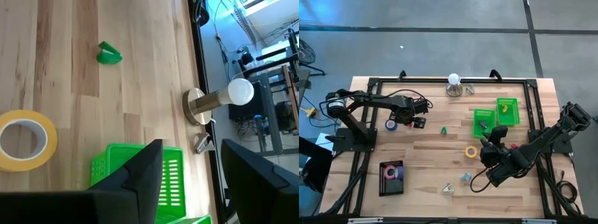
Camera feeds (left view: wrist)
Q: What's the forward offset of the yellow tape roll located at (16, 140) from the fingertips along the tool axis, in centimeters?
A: 9.6 centimeters.
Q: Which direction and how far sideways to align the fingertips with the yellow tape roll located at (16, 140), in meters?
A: Left: 0.184 meters.
